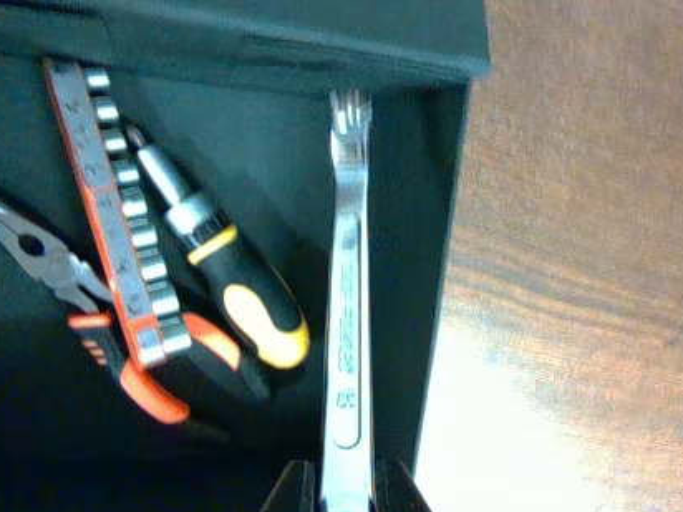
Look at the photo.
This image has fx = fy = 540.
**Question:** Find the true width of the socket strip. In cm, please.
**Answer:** 2.1 cm.

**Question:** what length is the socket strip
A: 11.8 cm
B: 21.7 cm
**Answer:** A

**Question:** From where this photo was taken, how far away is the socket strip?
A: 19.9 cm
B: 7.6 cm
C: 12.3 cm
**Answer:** A

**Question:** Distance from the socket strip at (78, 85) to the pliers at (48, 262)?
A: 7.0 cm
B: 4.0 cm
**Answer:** A

